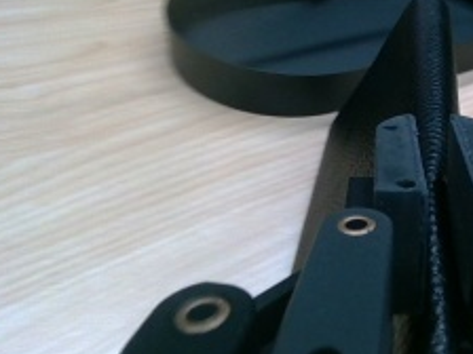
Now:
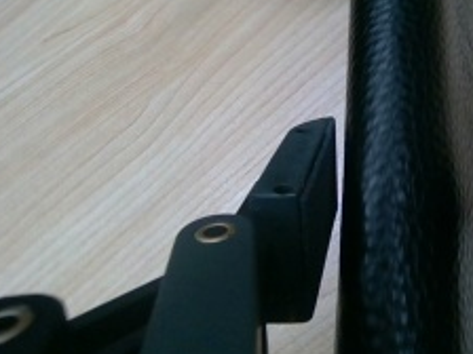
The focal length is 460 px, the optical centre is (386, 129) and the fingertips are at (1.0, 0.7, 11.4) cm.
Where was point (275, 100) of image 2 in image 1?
[164, 193]
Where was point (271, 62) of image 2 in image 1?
[170, 161]
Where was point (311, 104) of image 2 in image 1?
[202, 204]
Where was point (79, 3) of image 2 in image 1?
out of view
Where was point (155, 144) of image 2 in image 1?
[0, 202]
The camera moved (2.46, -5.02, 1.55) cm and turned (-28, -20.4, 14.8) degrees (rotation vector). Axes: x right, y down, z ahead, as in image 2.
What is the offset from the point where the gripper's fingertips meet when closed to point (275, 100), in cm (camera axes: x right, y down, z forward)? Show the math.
Match in image 1: (164, 193)
Lens distortion: small
Corrected for the turn = (164, 193) rotated by (28, 20.4, -14.8) degrees = (333, -2)
Parallax in y = -2 - 100 = -102 px
Pixels from centre = -2 - 129 = -131 px
Depth = (focal length × move down - pixels from centre × move ahead) / parallax = (460 × (-5.02) - (-131) × 1.55) / (-102) = (-2309.2 - (-203.05)) / (-102) = -2106.15 / (-102) = 20.6 cm
Right of the camera = (x - centre x) × depth / focal length = (275 - 386) × 20.6 / 460 = -5.0 cm
Down from the camera = (y - centre y) × depth / focal length = (100 - 129) × 20.6 / 460 = -1.3 cm
From the fingertips = (right, down, depth) - fingertips = (-5.0, -1.3, 20.6) - (1.0, 0.7, 11.4) = (-6.0, -2.0, 9.2) cm
Between the fingers? no
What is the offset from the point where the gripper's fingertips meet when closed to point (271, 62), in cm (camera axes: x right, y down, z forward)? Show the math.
Match in image 1: (170, 161)
Lens distortion: small
Corrected for the turn = (170, 161) rotated by (28, 20.4, -14.8) degrees = (327, -33)
Parallax in y = -33 - 62 = -95 px
Pixels from centre = -33 - 129 = -162 px
Depth = (focal length × move down - pixels from centre × move ahead) / parallax = (460 × (-5.02) - (-162) × 1.55) / (-95) = (-2309.2 - (-251.1)) / (-95) = -2058.1 / (-95) = 21.7 cm
Right of the camera = (x - centre x) × depth / focal length = (271 - 386) × 21.7 / 460 = -5.4 cm
Down from the camera = (y - centre y) × depth / focal length = (62 - 129) × 21.7 / 460 = -3.2 cm
From the fingertips = (right, down, depth) - fingertips = (-5.4, -3.2, 21.7) - (1.0, 0.7, 11.4) = (-6.4, -3.9, 10.3) cm
Between the fingers? no
